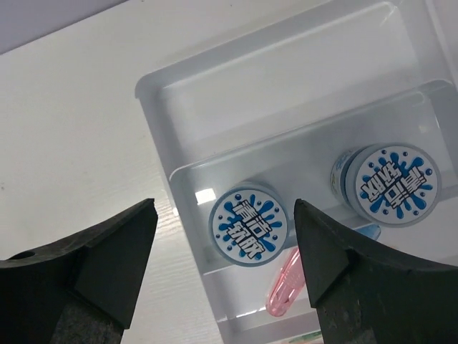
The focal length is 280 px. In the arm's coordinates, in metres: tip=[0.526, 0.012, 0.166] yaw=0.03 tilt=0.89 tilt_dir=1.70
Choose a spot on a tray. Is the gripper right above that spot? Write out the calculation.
Tray: pixel (265, 107)
Where the gripper would land: (240, 196)
Error right in the image ≈ 0.017 m
Error up in the image ≈ 0.085 m
Image right, in the arm's axes = (cos(yaw), sin(yaw)) = (cos(0.03), sin(0.03)) = (1.000, 0.030)
Image up, in the arm's axes = (-sin(yaw), cos(yaw)) = (-0.030, 1.000)
Move = error right × image right + error up × image up = 0.017 × (1.000, 0.030) + 0.085 × (-0.030, 1.000) = (0.014, 0.086) m
New position = tip + move = (0.526, 0.012) + (0.014, 0.086) = (0.540, 0.098) m
Length of the move = √(0.014² + 0.086²) = 0.087 m
Lined up (within 0.02 m)? 0.087 ≥ 0.02, so no
